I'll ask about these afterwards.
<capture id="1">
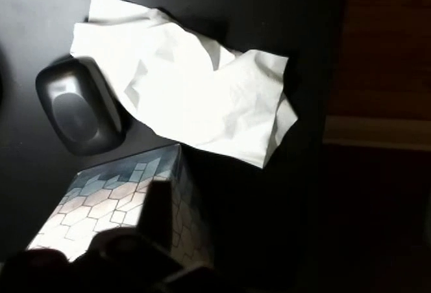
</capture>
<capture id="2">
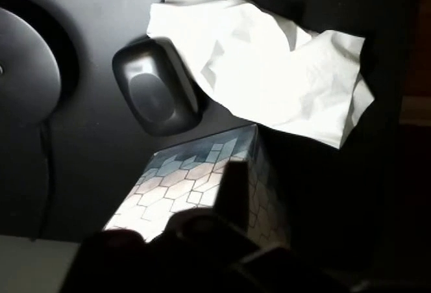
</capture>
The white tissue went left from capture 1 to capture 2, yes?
no
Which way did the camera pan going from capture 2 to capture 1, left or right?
right
